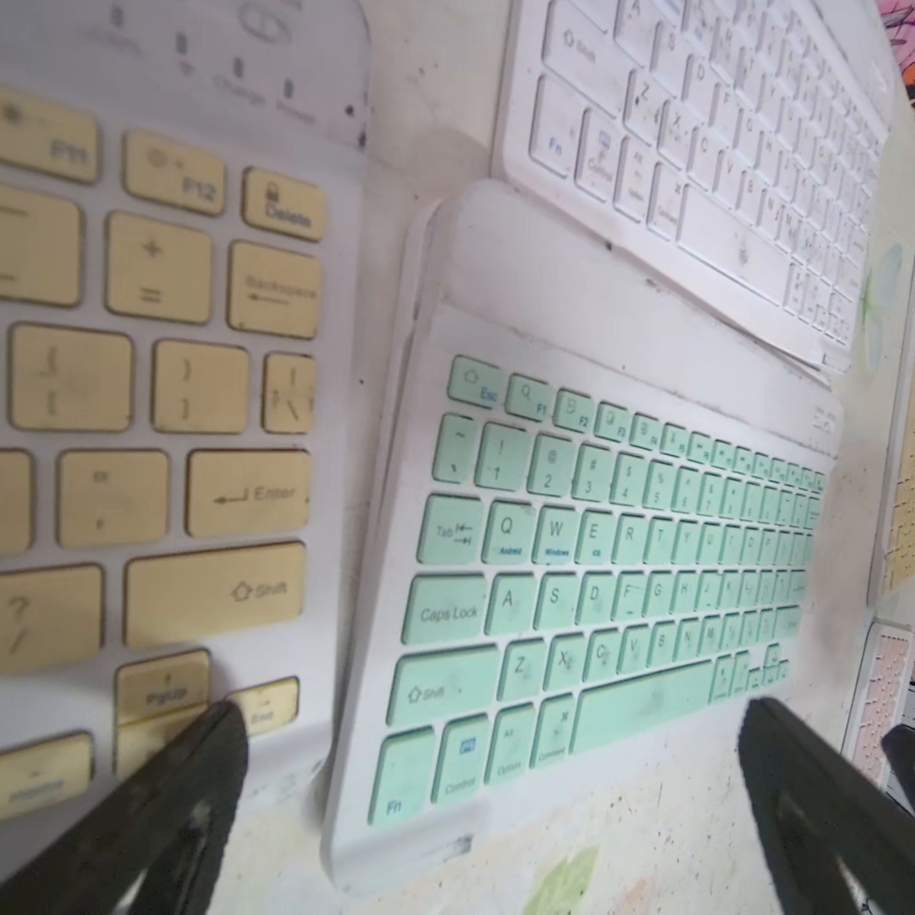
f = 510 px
What's the left-right separation from the fingertips to the mint keypad located at (590, 571)? Measure in inches. Roughly is fine. Digits only. Positive means right.
1
Under 7.6 inches from my fingertips to the yellow keypad located at (45, 371)?
Yes.
